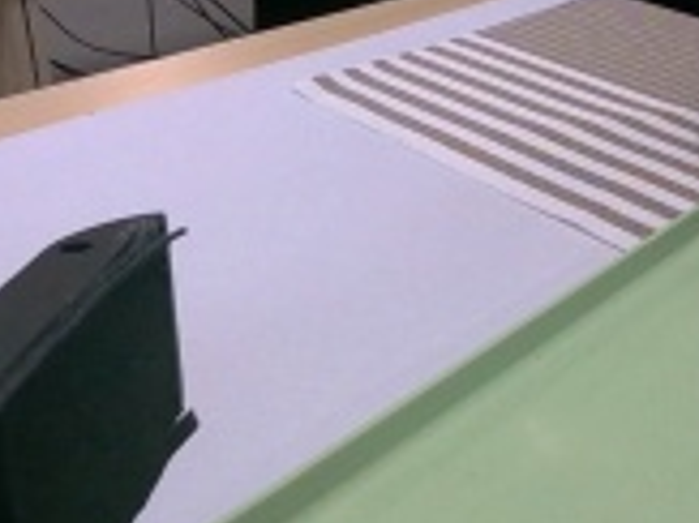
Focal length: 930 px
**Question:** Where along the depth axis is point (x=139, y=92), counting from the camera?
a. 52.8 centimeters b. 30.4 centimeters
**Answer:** a

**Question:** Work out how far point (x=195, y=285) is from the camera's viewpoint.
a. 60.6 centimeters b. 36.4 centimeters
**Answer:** b

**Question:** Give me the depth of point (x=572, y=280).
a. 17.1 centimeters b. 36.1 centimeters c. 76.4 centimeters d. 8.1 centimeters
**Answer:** b

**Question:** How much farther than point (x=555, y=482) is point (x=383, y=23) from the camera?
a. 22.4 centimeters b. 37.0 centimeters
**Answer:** b

